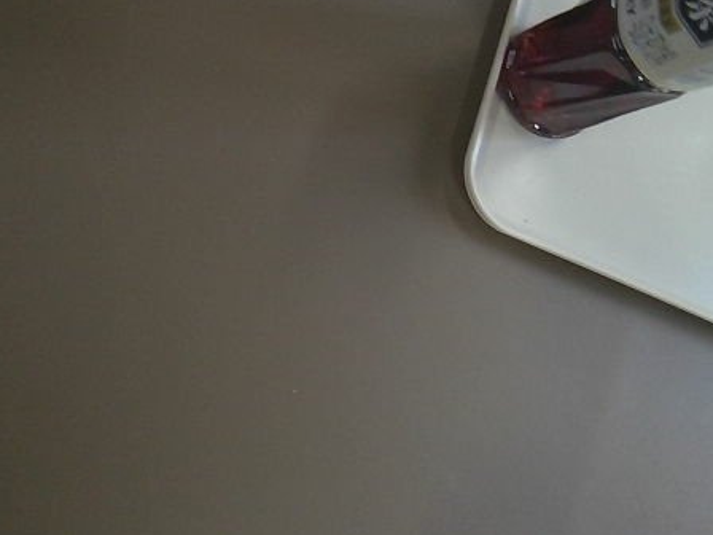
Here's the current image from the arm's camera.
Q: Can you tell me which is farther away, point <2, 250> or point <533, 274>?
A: Point <533, 274>.
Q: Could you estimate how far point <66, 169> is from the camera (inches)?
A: Approximately 13 inches.
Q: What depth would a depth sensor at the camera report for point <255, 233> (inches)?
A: Approximately 14 inches.
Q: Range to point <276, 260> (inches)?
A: Approximately 15 inches.
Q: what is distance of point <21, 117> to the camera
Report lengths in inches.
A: Approximately 13 inches.
